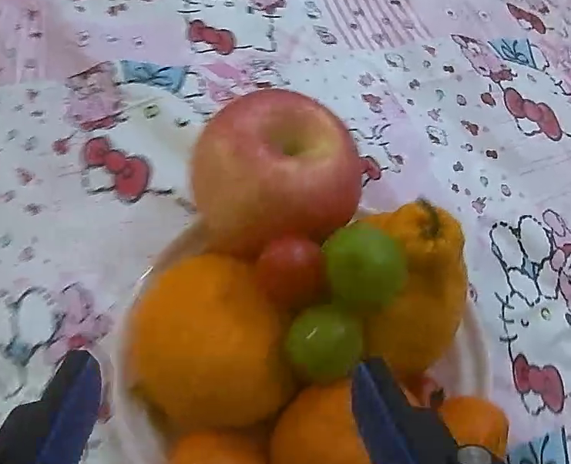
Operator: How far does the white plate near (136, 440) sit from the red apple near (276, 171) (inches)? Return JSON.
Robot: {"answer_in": 5.4}
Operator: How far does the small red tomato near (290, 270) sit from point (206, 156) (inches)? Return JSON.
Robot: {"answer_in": 2.5}
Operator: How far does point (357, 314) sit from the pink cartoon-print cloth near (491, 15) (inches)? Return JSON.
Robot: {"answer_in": 15.2}
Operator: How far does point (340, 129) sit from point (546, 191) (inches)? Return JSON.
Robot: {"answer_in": 7.9}
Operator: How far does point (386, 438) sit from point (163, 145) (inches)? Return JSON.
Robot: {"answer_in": 10.0}
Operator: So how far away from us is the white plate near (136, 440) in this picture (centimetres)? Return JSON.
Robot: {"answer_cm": 19.6}
